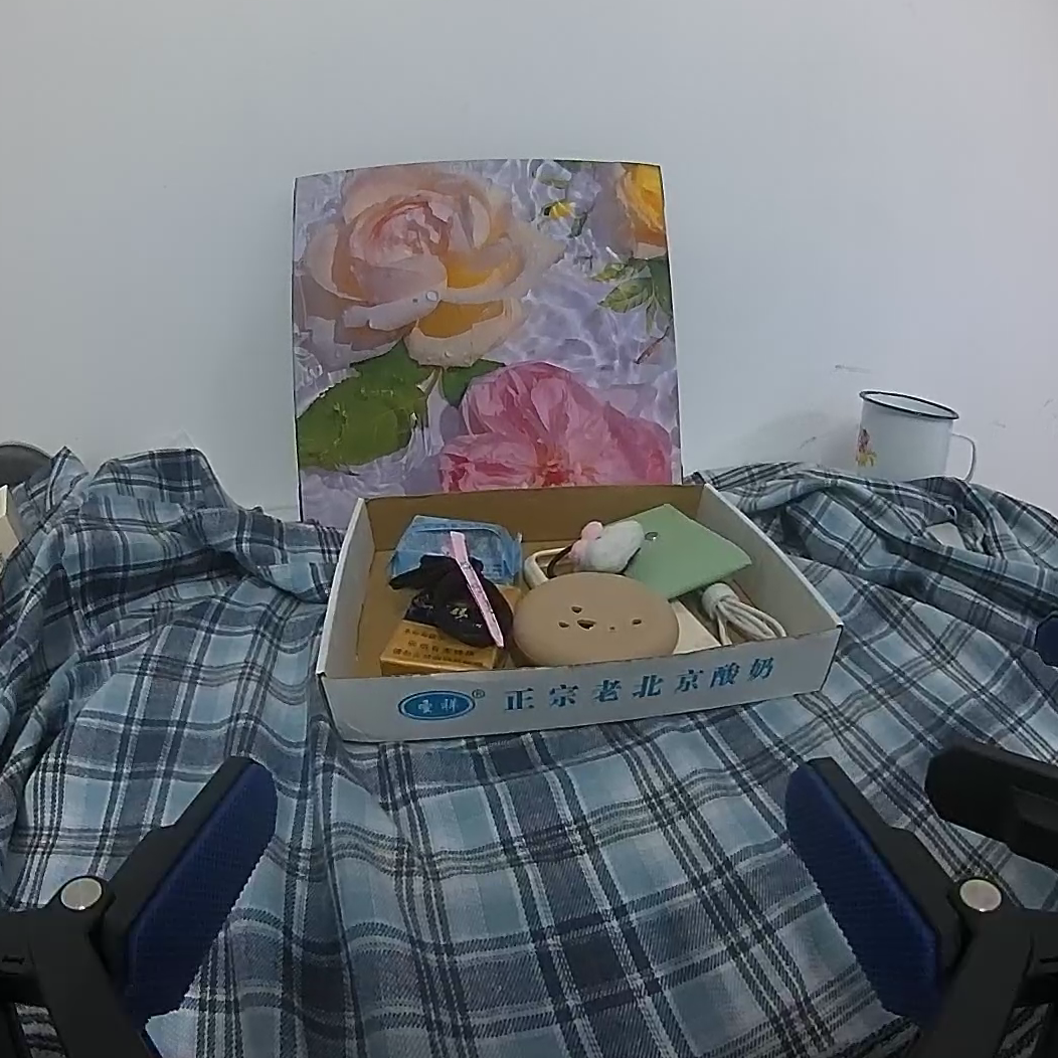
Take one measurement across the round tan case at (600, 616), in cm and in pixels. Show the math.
Actual size ~ 8.0 cm
Edges: (513, 624), (671, 610)
Apparent size = sqrt((671 - 513)**2 + (624 - 610)**2) = 159 px
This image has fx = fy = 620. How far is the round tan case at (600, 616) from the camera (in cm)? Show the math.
Distance = focal length * actual size / apparent size = 620 * 8.0 / 159 = 31.2 cm
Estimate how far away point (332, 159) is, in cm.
41.2
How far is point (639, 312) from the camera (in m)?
0.449
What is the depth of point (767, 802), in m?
0.229
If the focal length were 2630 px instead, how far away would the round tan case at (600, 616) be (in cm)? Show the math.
Distance = focal length * actual size / apparent size = 2630 * 8.0 / 159 = 132.3 cm
